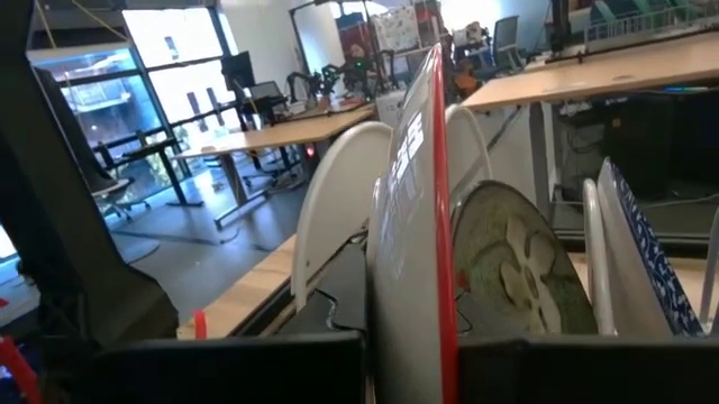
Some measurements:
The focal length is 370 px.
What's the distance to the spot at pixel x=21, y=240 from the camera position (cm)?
I'd say 22.8cm.
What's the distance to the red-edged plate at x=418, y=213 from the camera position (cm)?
I'd say 6.6cm.
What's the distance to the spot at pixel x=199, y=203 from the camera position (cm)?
I'd say 420.7cm.
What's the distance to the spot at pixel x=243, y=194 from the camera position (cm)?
I'd say 362.6cm.
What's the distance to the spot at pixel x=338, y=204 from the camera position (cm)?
I'd say 19.8cm.
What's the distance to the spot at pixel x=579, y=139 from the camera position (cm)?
I'd say 202.7cm.
